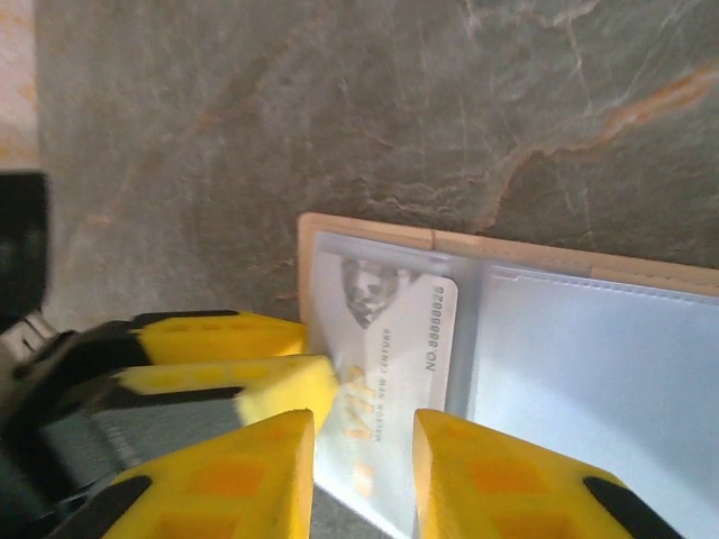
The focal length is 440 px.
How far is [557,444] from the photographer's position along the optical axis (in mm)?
106

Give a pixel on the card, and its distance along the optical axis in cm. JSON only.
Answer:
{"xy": [393, 337], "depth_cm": 13.5}

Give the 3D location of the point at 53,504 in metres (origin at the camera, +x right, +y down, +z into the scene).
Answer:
(-0.077, 0.059, 0.108)

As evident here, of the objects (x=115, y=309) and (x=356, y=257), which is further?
(x=115, y=309)

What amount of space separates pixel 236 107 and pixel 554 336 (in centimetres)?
16.8

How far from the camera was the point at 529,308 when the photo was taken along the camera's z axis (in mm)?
108

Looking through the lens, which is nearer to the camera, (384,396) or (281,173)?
(384,396)

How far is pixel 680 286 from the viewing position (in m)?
0.092

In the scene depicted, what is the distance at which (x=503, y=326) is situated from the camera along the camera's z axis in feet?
0.371

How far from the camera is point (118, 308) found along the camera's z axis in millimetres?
316

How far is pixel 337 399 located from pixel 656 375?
0.318ft

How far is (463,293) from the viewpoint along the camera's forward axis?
0.120 m

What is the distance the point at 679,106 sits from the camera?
0.093 meters

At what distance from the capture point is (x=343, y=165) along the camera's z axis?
15.9 cm

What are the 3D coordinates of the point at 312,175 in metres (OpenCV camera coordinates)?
(-0.020, -0.035, 0.170)

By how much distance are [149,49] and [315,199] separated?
17.3cm

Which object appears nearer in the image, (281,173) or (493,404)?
(493,404)
